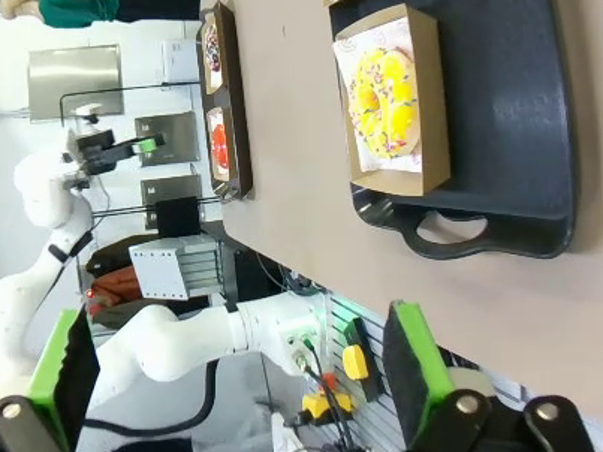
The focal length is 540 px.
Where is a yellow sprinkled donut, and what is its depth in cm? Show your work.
Pixel: (383, 105)
Edges: (379, 49), (387, 157)
Size in the image = sqrt((387 - 379)^2 + (157 - 49)^2) = 108 px
True size: about 8.9 cm
Distance from the camera = focal length * true size / size in the image = 540 * 8.9 / 108 = 44.5 cm
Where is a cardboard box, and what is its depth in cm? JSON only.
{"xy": [424, 27], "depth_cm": 38.6}
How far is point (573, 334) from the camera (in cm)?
28.2
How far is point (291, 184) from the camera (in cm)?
80.0
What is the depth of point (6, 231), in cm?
414.5
